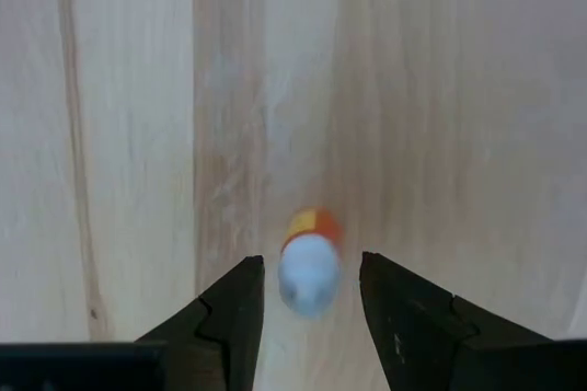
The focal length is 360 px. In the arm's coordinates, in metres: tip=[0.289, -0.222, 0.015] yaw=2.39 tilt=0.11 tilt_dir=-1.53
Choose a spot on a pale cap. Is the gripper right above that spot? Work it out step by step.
Pale cap: at (309, 268)
Where the gripper would land: (309, 262)
Error right in the picture: about 0.000 m
Error up in the picture: about 0.004 m
Picture right, in the arm's axes = (cos(yaw), sin(yaw)) = (cos(2.39), sin(2.39)) = (-0.731, 0.683)
Picture up, in the arm's axes = (-sin(yaw), cos(yaw)) = (-0.683, -0.731)
Move = error right * picture right + error up * picture up = 0.000 * (-0.731, 0.683) + 0.004 * (-0.683, -0.731) = (-0.003, -0.003) m
Goal = tip + move = (0.289, -0.222) + (-0.003, -0.003) = (0.286, -0.225) m
Distance to move = sqrt((-0.003)^2 + (-0.003)^2) = 0.004 m
Lined up (within 0.02 m)? 0.004 < 0.02, so yes
